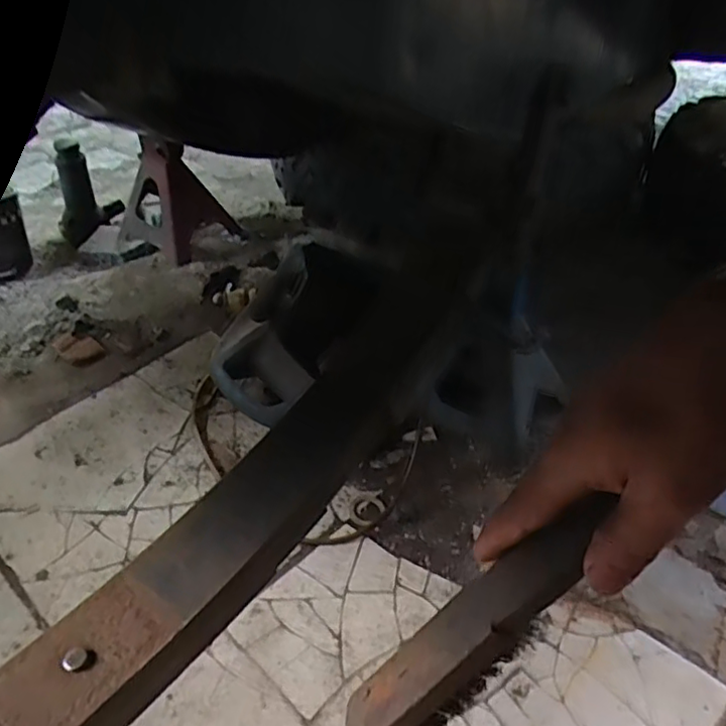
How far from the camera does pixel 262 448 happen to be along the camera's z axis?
18.45 inches

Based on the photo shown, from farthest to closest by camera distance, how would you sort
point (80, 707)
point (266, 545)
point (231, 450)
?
point (231, 450) > point (266, 545) > point (80, 707)

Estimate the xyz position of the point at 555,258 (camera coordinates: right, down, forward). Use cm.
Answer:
(32.9, -17.9, 108.7)

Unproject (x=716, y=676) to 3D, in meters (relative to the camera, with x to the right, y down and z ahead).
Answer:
(0.319, 0.282, 0.572)

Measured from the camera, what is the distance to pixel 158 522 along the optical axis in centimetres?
70.9

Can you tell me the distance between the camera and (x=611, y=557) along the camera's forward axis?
0.259 metres

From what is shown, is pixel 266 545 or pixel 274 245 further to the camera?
pixel 274 245

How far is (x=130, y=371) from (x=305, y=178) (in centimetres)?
45.0

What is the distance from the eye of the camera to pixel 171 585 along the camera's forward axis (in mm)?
389

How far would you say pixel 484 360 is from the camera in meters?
0.812

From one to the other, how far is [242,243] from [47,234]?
38.4 cm

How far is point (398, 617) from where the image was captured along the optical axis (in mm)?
632

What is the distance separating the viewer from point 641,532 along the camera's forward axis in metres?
0.248

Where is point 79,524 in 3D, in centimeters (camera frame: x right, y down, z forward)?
(-31.3, 17.8, 69.9)

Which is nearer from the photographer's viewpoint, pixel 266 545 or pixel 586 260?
pixel 266 545

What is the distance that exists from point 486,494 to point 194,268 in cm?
61.4

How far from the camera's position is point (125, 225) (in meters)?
1.118

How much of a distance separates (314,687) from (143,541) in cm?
24.6

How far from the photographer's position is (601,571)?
264mm

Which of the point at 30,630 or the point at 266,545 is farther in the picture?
the point at 30,630

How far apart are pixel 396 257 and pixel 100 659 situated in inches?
33.83

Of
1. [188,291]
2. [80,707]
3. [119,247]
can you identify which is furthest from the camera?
[119,247]

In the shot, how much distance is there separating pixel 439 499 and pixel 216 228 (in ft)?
2.132
